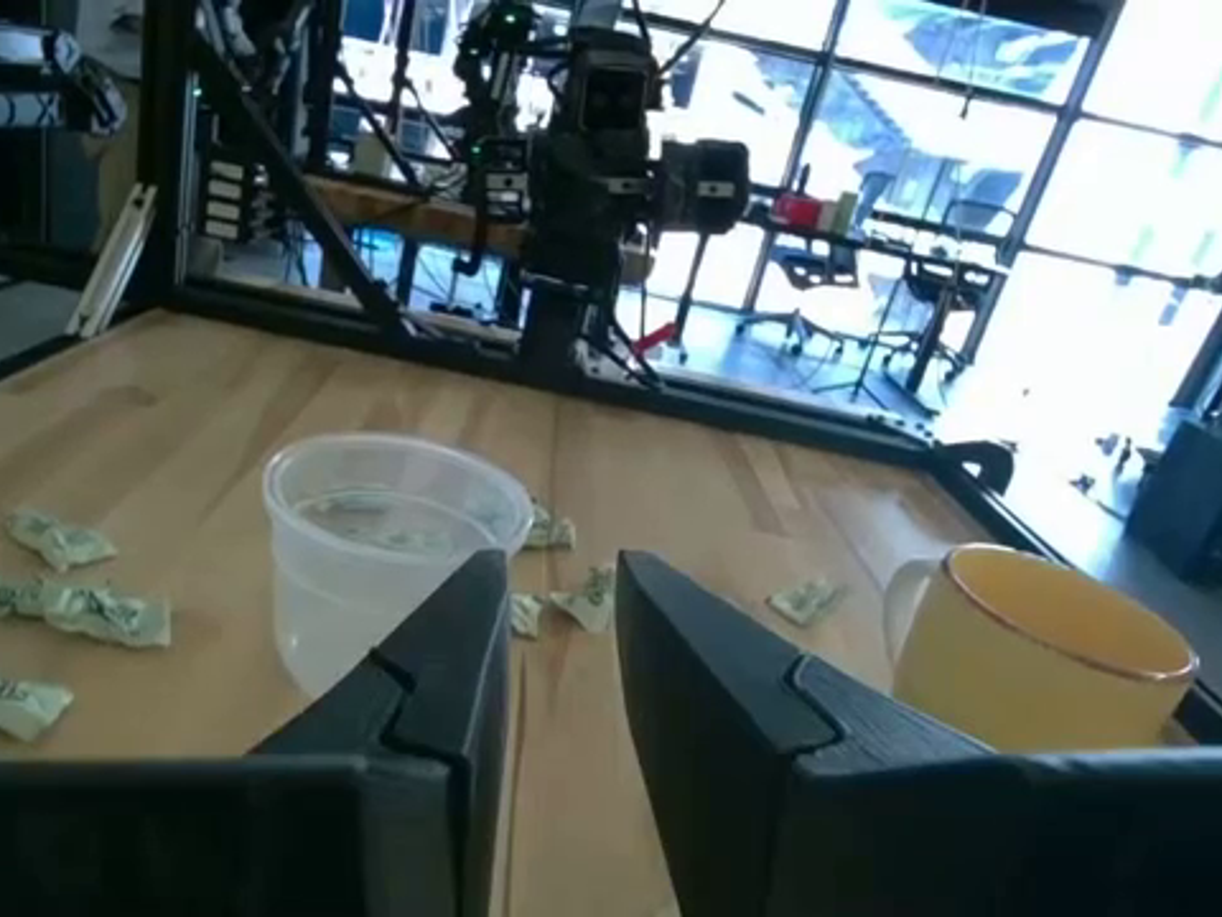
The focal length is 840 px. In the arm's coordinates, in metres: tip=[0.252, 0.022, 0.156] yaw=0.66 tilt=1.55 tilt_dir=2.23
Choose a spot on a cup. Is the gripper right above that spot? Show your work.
Cup: pixel (1034, 658)
Spot straight below the gripper: below the image
Gap right in the image ≈ 0.186 m
Gap up in the image ≈ 0.140 m
Image right, in the arm's axes = (cos(yaw), sin(yaw)) = (cos(0.66), sin(0.66)) = (0.790, 0.613)
Image up, in the arm's axes = (-sin(yaw), cos(yaw)) = (-0.613, 0.790)
Move = gap right * image right + gap up * image up = 0.186 * (0.790, 0.613) + 0.140 * (-0.613, 0.790) = (0.061, 0.225) m
Target = tip + move = (0.252, 0.022) + (0.061, 0.225) = (0.313, 0.247) m
Distance to move = sqrt(0.061^2 + 0.225^2) = 0.233 m
Lined up (within 0.02 m)? 0.233 >= 0.02, so no
